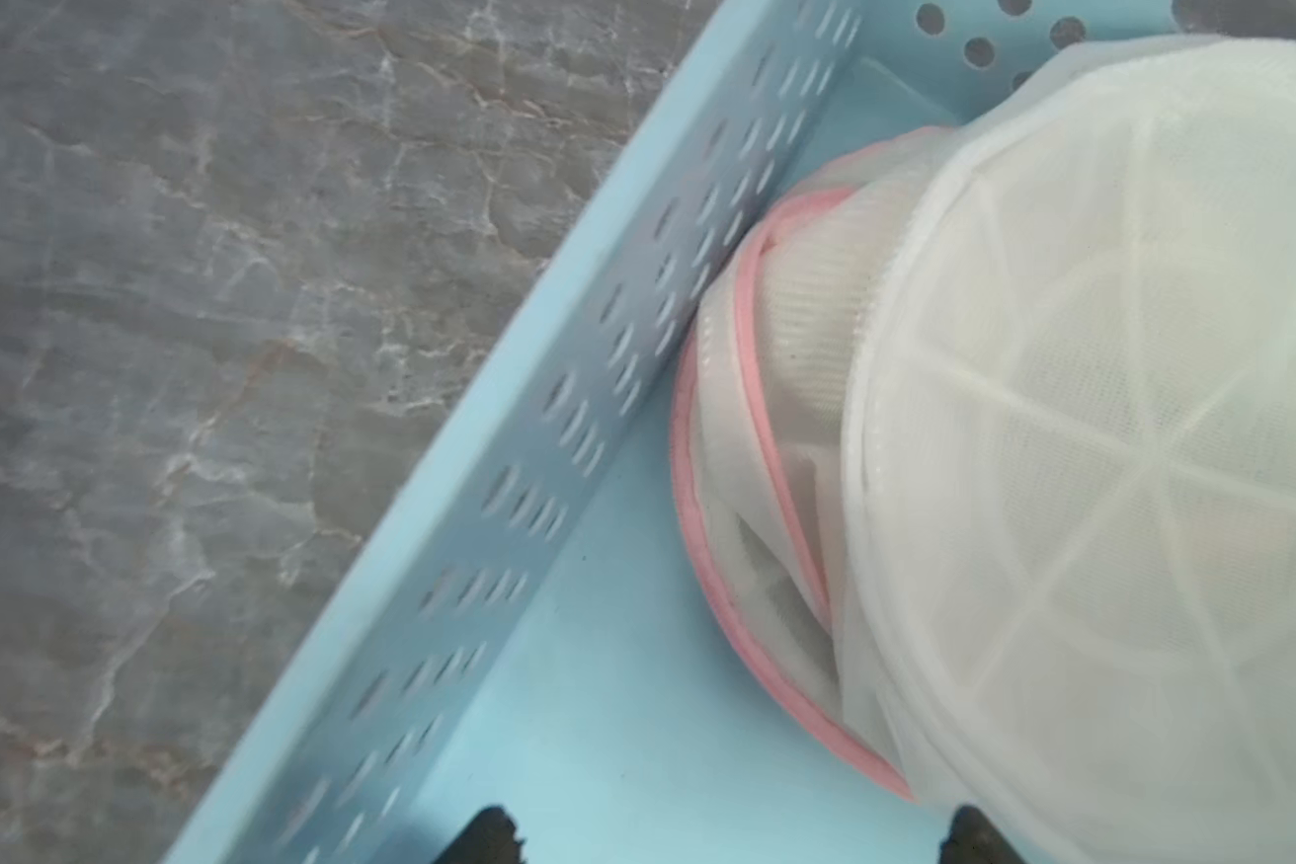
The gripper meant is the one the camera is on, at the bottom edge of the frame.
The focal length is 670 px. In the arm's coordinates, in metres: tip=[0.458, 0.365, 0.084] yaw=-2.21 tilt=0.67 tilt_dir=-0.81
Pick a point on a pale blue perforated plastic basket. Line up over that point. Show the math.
Pale blue perforated plastic basket: pixel (517, 667)
Spot straight below the gripper: (690, 760)
Error right in the image: about -0.041 m
Error up in the image: about 0.020 m
Image right, in the arm's axes = (cos(yaw), sin(yaw)) = (cos(-2.21), sin(-2.21)) = (-0.597, -0.803)
Image up, in the arm's axes = (-sin(yaw), cos(yaw)) = (0.803, -0.597)
Move = error right * image right + error up * image up = -0.041 * (-0.597, -0.803) + 0.020 * (0.803, -0.597) = (0.041, 0.021) m
Target = tip + move = (0.458, 0.365) + (0.041, 0.021) = (0.499, 0.386) m
Length of the move = sqrt(0.041^2 + 0.021^2) = 0.046 m
Lined up before the move (within 0.02 m)? 0.046 >= 0.02, so no
